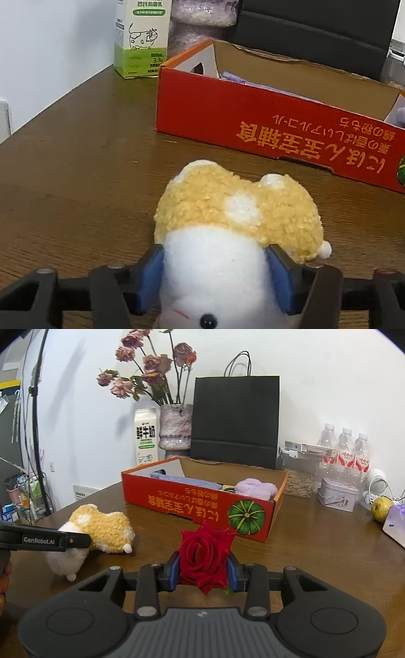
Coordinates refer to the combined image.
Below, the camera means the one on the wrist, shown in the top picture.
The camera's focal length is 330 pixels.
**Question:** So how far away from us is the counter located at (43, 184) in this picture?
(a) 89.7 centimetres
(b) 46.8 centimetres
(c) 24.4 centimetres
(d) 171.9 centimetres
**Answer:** c

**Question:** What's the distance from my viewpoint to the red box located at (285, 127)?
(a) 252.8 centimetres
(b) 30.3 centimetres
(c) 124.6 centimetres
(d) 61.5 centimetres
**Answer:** b

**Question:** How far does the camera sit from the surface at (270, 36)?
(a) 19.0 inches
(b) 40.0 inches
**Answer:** a

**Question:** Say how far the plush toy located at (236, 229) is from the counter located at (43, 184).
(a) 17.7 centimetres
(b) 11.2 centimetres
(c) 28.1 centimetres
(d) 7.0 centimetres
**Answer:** a

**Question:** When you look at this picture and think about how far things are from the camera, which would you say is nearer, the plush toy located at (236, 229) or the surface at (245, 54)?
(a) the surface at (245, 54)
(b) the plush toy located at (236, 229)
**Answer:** b

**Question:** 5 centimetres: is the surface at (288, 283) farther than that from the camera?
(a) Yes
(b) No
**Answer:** a

